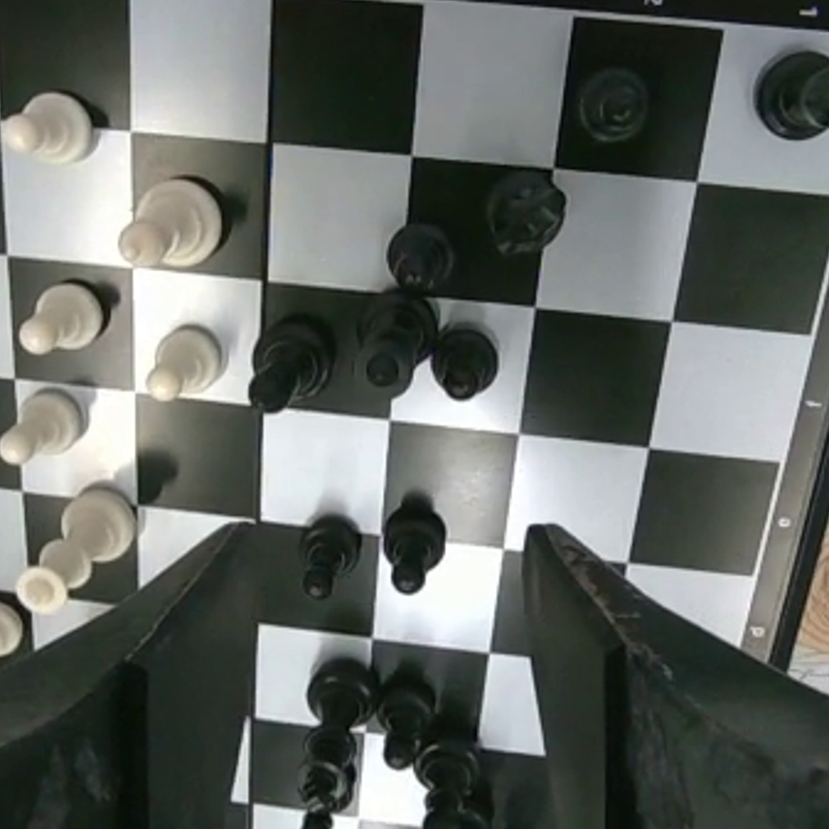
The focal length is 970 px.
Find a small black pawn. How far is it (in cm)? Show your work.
Pixel: (466, 357)
Edges: (443, 331), (483, 387)
Size in pixels = √((483 − 443)² + (387 − 331)²) = 69 px
True size ≈ 1.6 cm
Depth = focal length × true size ÷ size in pixels = 970 × 1.6 ÷ 69 = 22.5 cm
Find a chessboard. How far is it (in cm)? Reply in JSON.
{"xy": [350, 79], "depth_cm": 21.1}
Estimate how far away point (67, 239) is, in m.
0.23
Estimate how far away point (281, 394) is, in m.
0.21
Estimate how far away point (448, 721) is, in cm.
26.7
